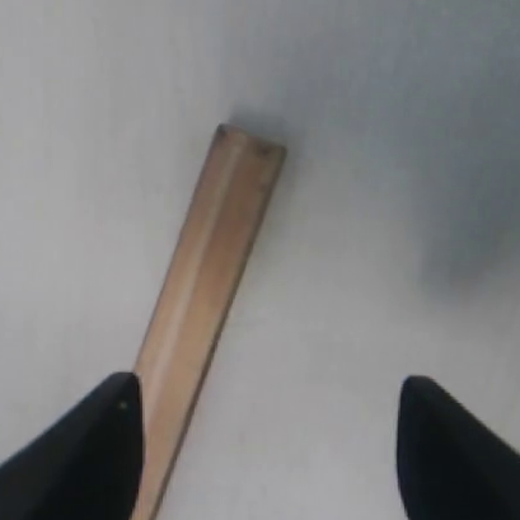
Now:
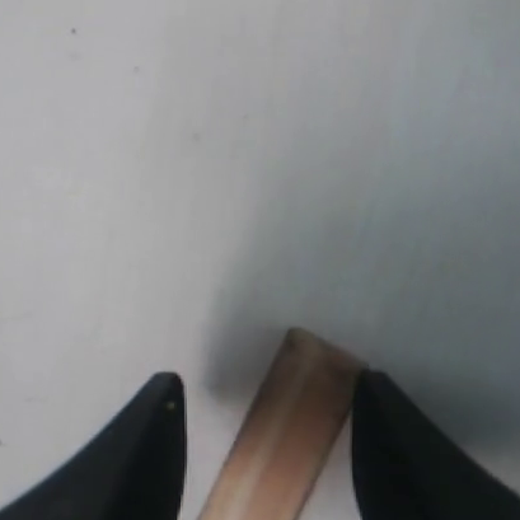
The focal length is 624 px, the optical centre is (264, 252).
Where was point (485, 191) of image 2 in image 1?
[369, 28]
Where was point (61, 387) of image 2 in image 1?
[80, 240]
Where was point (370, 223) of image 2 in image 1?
[294, 66]
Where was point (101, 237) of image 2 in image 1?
[93, 118]
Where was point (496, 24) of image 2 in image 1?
out of view
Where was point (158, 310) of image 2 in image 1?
[147, 165]
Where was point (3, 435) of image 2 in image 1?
[39, 288]
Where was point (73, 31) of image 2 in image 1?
out of view
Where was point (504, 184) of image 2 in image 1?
[381, 21]
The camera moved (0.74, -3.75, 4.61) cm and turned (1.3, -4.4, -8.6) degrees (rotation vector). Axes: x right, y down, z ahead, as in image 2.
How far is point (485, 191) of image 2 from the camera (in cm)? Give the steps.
Match in image 1: (369, 28)
Lens distortion: small
Without the rotation = (369, 28) rotated by (-1.3, 4.4, 8.6) degrees = (450, 62)
Shift in y = 62 − 191 = -129 px
Pixels from centre = 62 − 252 = -190 px
Depth = (focal length × move down − pixels from centre × move ahead) / shift = (624 × (-3.75) − (-190) × 4.61) / (-129) = (-2340 − (-875.9)) / (-129) = -1464.1 / (-129) = 11.3 cm
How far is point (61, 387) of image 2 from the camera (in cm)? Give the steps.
Match in image 1: (80, 240)
Lens distortion: small
Without the rotation = (80, 240) rotated by (-1.3, 4.4, 8.6) degrees = (134, 231)
Shift in y = 231 − 387 = -156 px
Pixels from centre = 231 − 252 = -21 px
Depth = (focal length × move down − pixels from centre × move ahead) / shift = (624 × (-3.75) − (-21) × 4.61) / (-156) = (-2340 − (-96.81)) / (-156) = -2243.19 / (-156) = 14.4 cm
